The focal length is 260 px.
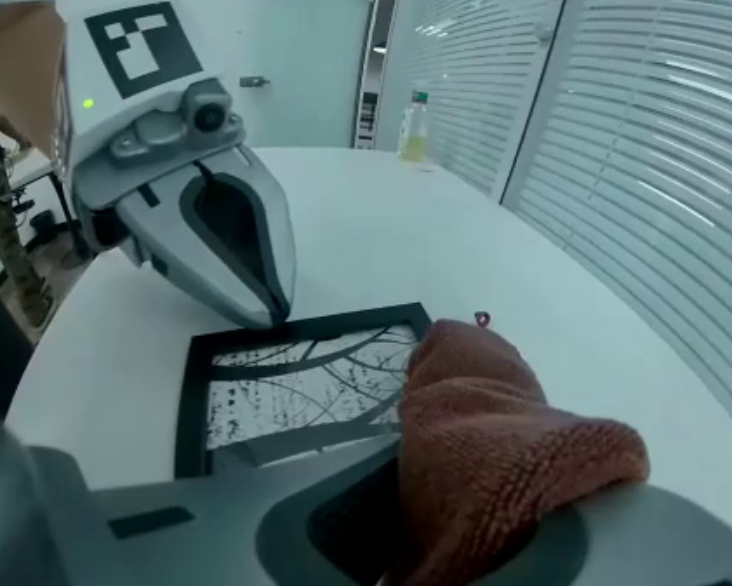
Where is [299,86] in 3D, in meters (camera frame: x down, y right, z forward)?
(-1.557, -0.572, 1.772)

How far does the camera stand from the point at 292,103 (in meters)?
1.852

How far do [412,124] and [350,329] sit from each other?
2.046 feet

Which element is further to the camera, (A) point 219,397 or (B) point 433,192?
(B) point 433,192

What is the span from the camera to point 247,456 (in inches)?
4.50

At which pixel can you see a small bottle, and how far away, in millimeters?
(416,129), 600 millimeters

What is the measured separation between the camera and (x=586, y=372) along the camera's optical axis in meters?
0.156

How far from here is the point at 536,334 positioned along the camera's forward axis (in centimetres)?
18.9

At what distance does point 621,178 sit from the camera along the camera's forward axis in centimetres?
23.2

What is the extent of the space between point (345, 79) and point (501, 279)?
224.6 centimetres

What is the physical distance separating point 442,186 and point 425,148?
222 millimetres

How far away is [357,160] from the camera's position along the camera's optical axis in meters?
0.600

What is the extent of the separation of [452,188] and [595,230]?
28.3cm

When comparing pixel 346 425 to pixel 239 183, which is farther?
pixel 239 183

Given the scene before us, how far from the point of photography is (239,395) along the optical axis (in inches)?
5.49

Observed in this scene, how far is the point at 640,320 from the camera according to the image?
0.203 m

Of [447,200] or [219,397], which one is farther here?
[447,200]

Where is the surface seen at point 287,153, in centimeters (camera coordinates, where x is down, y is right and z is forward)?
(-34.5, -20.6, 63.5)
